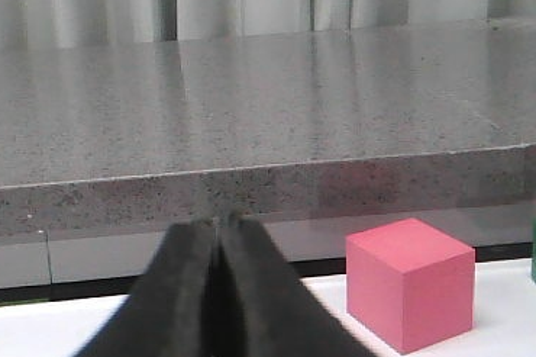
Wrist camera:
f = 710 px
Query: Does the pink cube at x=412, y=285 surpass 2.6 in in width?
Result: yes
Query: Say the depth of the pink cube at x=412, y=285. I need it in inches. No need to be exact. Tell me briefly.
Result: The pink cube at x=412, y=285 sits about 18 in away.
